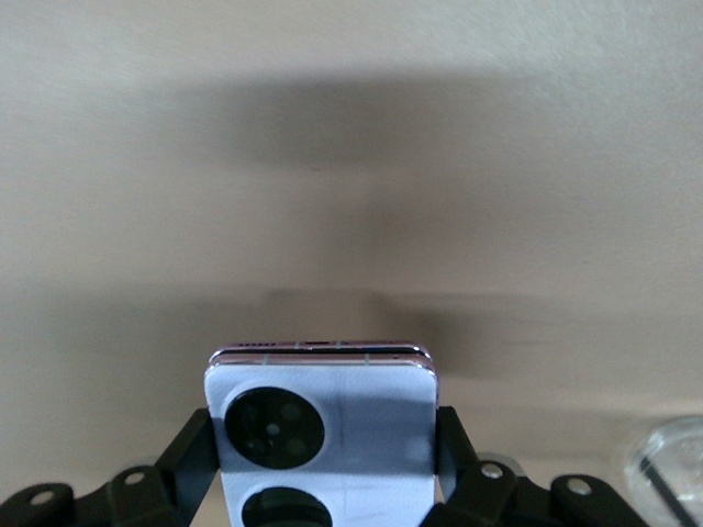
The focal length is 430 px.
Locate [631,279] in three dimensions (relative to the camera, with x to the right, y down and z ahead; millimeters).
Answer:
(109, 6, 165)

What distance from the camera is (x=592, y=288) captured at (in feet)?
0.56

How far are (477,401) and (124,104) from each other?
0.20m

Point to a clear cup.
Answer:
(672, 474)

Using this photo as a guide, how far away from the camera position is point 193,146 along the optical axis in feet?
0.58

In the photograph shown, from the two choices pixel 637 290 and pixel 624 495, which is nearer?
pixel 637 290

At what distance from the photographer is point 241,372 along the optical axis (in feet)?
0.43

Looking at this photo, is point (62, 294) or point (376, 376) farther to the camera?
point (62, 294)

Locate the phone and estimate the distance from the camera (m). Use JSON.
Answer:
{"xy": [319, 401], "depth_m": 0.132}

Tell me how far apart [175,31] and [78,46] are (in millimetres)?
44

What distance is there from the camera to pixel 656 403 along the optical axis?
18.4cm

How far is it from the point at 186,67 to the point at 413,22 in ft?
0.29

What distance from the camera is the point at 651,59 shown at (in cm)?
13.7

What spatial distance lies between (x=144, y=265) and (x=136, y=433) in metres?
0.12

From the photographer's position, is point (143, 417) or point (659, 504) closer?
point (659, 504)

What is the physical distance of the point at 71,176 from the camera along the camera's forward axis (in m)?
0.19

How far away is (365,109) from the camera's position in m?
0.16

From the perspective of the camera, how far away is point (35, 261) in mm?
218

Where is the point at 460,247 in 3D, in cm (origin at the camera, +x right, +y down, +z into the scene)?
(4.3, -0.7, 17.3)
